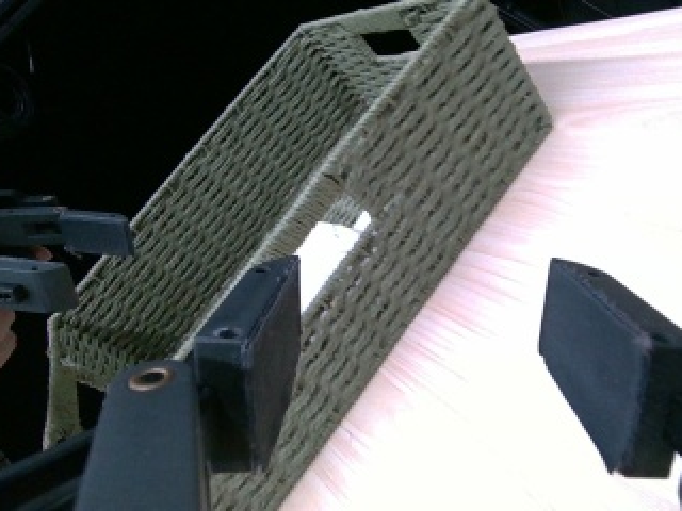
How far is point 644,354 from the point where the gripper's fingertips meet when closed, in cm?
5.5

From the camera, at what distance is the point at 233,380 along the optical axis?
0.070 metres

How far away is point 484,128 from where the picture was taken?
0.303 m

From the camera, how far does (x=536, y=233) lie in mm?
292

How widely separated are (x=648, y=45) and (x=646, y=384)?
355 mm

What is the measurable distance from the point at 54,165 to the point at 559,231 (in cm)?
94.4

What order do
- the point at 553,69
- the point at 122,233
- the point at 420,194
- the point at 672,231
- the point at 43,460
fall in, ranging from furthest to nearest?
the point at 553,69, the point at 420,194, the point at 122,233, the point at 672,231, the point at 43,460

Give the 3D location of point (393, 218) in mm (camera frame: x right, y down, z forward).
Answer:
(33, -23, 289)

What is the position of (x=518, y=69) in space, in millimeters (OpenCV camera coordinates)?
(121, -127, 305)

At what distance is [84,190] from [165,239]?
59.7cm

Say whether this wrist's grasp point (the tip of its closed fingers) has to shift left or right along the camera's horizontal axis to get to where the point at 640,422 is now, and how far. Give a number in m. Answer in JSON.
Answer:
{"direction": "right", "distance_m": 0.028}

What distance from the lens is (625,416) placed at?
0.068 m

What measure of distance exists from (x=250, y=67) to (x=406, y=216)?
845 mm

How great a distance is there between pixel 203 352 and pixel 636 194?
0.276 meters

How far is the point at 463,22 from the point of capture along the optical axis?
27.8 cm

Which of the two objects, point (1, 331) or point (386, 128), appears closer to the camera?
point (386, 128)

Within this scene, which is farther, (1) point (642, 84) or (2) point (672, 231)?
(1) point (642, 84)

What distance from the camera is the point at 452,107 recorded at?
0.289m

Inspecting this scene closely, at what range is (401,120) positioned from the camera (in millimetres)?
276

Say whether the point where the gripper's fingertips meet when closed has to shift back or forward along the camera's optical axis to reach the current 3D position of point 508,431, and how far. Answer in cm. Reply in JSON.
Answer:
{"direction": "forward", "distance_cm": 12.1}

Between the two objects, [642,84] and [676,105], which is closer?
[676,105]

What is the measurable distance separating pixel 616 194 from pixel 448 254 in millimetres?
111

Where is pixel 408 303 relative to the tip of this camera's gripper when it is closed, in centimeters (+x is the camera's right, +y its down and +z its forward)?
(2.8, 2.6, 20.1)

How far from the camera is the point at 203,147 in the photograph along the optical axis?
0.469 m

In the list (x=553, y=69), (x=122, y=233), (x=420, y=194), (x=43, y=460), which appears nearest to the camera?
(x=43, y=460)

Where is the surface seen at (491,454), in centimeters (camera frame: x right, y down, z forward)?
(7.7, 10.2, 23.2)

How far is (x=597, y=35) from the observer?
0.361 meters
